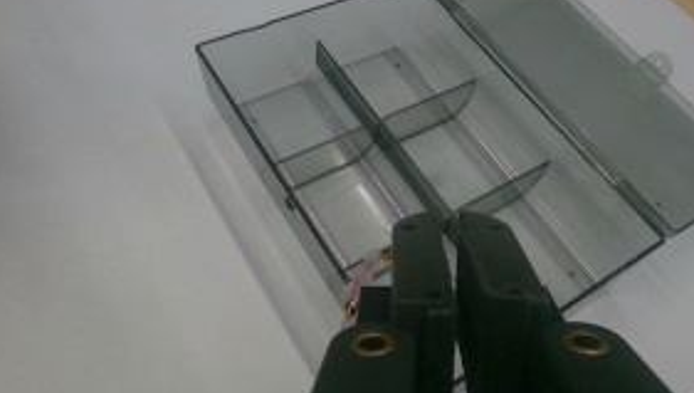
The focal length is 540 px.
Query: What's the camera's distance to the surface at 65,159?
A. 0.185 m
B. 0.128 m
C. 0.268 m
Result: C
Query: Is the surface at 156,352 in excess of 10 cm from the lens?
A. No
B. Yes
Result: B
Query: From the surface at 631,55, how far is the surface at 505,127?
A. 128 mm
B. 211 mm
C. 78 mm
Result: A
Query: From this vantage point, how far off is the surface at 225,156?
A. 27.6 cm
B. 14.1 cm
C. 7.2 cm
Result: A
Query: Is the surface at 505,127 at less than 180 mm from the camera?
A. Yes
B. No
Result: B
